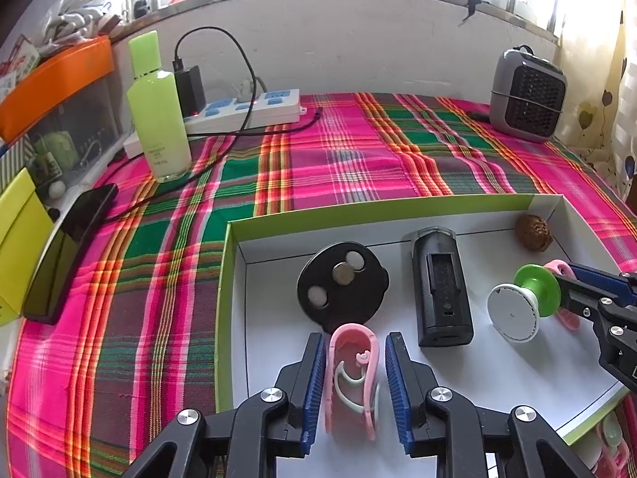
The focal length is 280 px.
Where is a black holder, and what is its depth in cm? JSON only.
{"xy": [439, 293], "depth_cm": 13.0}
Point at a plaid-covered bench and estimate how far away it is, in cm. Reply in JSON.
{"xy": [355, 152], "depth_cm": 23.7}
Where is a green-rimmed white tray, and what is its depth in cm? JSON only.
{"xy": [226, 279], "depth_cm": 11.9}
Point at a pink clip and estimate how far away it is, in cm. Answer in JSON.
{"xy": [353, 379], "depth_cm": 10.6}
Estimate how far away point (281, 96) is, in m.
0.301
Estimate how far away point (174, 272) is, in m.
0.157
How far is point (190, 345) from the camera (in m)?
0.128
